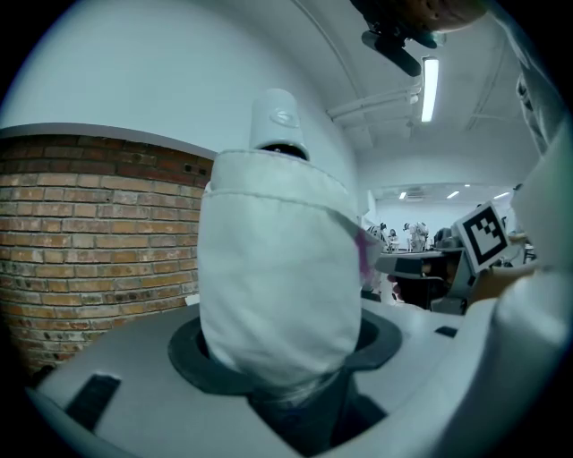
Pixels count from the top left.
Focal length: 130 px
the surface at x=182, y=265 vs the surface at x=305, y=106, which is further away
surface at x=305, y=106
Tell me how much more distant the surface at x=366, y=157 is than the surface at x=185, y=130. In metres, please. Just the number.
2.533
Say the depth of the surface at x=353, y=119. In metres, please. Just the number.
2.001
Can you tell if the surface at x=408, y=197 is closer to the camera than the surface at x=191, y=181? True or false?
false
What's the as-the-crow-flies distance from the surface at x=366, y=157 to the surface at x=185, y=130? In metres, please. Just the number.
3.814
